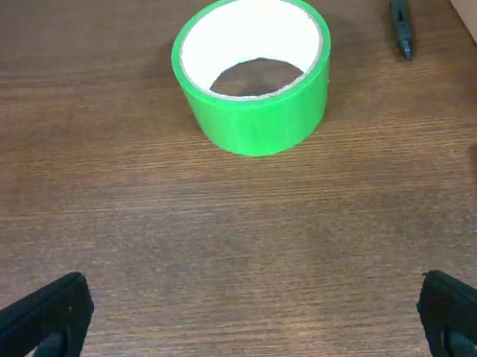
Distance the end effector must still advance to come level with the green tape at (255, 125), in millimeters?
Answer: 104 millimeters
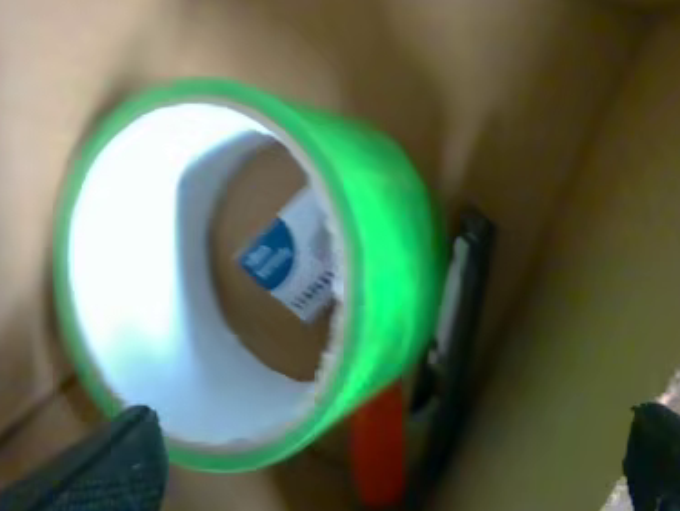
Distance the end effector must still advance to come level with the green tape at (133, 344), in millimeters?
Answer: 56 millimeters
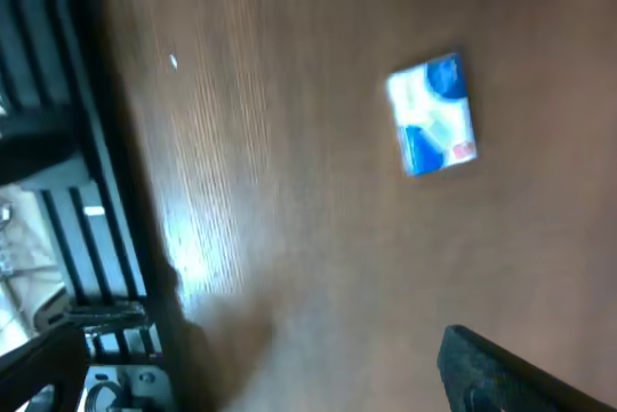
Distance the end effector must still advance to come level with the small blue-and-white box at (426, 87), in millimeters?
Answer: 113 millimeters
